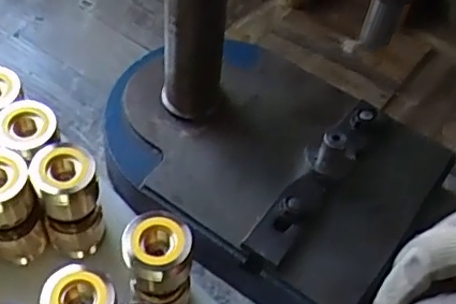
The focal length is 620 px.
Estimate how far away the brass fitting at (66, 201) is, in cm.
43.4
